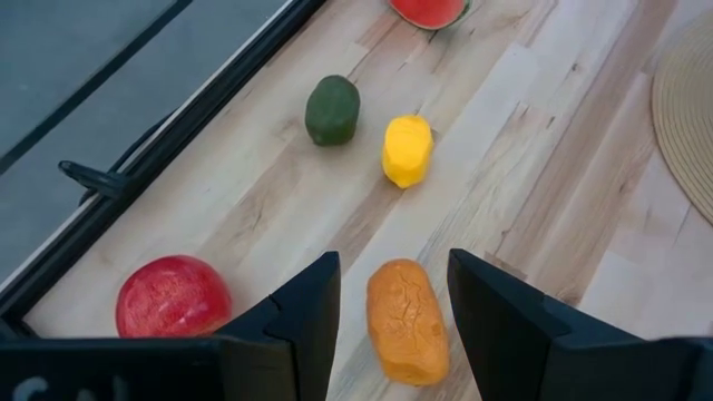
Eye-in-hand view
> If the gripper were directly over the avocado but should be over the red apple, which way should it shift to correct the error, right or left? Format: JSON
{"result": "left"}
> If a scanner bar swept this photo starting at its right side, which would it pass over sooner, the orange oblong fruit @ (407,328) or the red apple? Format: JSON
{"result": "the orange oblong fruit"}
